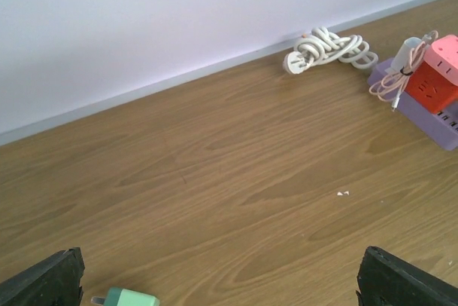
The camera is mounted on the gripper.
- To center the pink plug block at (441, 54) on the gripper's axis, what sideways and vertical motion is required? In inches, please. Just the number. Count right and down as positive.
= 10.4, -1.5
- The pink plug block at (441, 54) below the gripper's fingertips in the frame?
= no
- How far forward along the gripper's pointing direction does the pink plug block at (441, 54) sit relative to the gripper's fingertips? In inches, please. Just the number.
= 11.5
